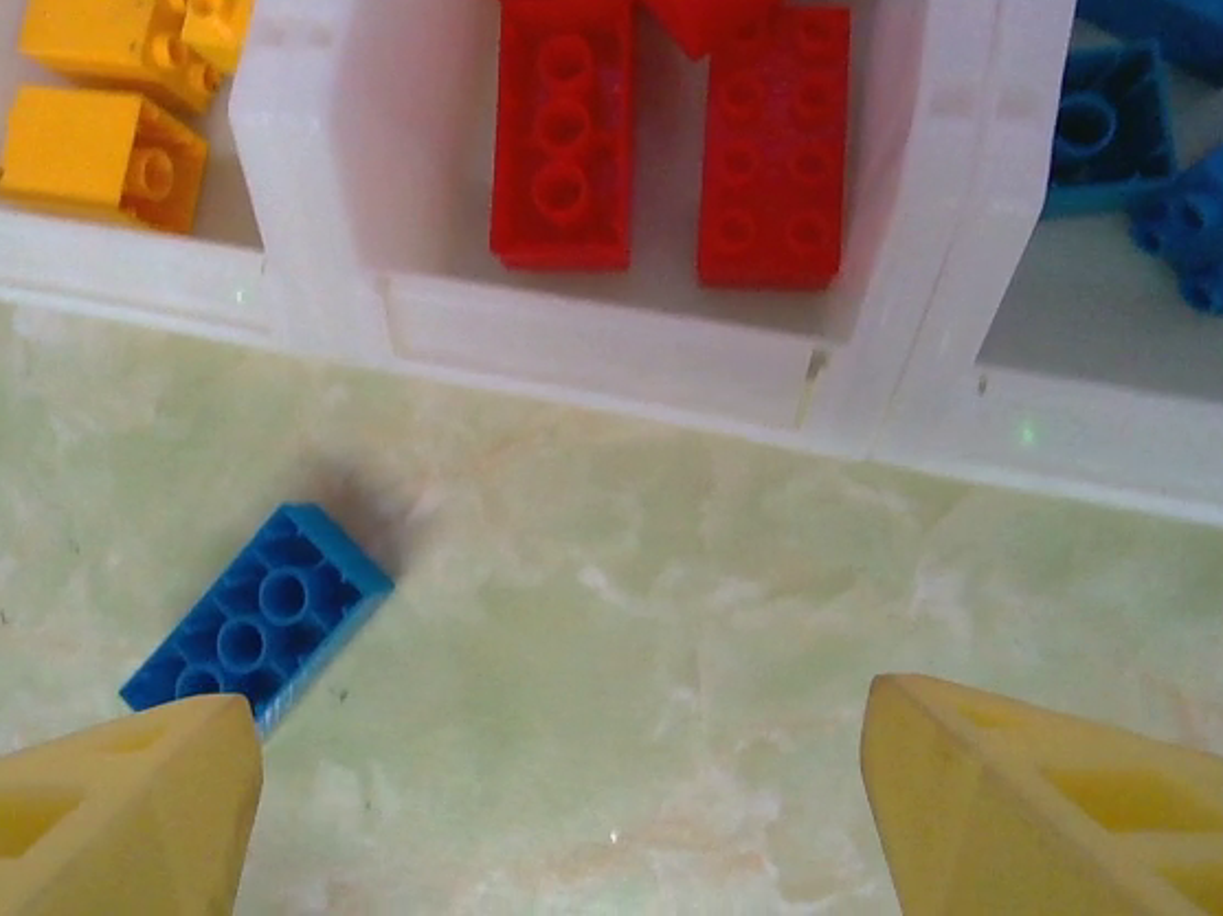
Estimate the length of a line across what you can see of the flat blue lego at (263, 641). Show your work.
True span ≈ 3.4 cm
Endpoints: (206, 591), (307, 680)
Span in pixels = √((307 − 206)² + (680 − 591)²) = 135 px
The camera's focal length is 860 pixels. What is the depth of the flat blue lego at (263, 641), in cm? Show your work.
Depth = focal length × true span ÷ span in pixels = 860 × 3.4 ÷ 135 = 21.7 cm
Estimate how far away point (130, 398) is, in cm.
24.6
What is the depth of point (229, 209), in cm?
24.5
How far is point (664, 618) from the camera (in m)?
0.211
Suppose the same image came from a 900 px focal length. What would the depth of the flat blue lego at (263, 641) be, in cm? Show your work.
Depth = focal length × true span ÷ span in pixels = 900 × 3.4 ÷ 135 = 22.7 cm
